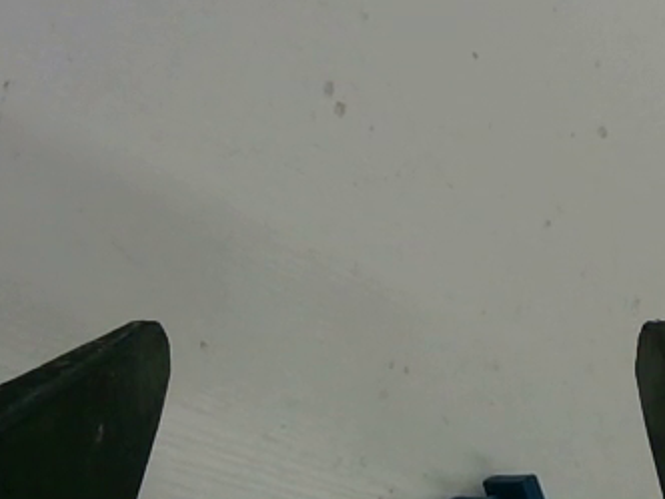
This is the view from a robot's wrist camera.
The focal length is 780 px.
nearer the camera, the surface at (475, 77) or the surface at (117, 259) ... the surface at (117, 259)
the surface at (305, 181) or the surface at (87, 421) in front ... the surface at (87, 421)
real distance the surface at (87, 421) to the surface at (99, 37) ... 24.4cm
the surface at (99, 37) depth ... 33.1cm
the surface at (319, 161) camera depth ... 36.4cm
